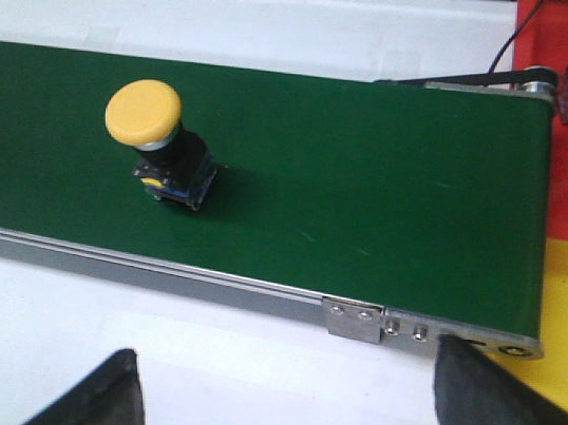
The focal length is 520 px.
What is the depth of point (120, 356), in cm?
10.6
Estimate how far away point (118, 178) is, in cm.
33.1
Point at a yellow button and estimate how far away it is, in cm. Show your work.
Position in the image: (144, 111)
Edges: (106, 112), (181, 112)
Size in the image = 181 - 106 = 75 px
Real size ≈ 3.6 cm
Depth = focal length × real size / size in the image = 520 × 3.6 / 75 = 25.0 cm
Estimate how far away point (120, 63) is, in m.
0.373
